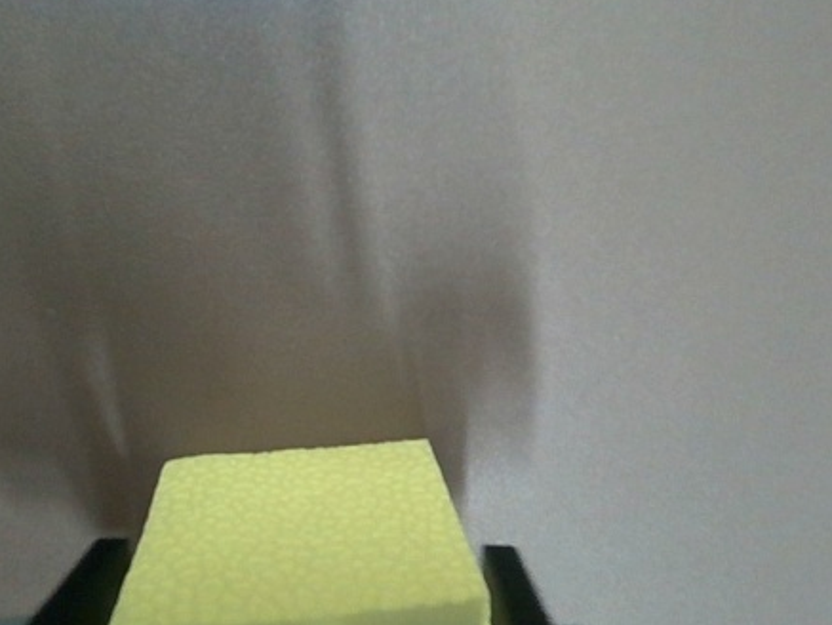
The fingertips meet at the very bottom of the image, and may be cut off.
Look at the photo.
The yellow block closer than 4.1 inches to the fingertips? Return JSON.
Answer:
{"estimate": true}
